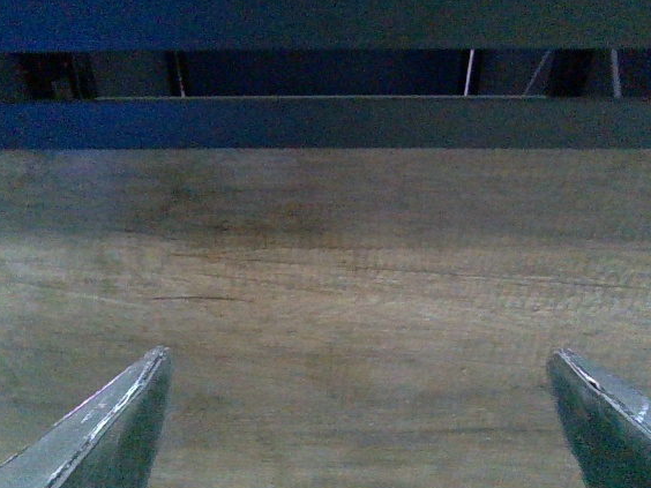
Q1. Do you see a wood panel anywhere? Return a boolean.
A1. true

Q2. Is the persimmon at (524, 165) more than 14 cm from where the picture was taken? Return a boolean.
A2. I'd need a view that shows the persimmon, and this one doesn't.

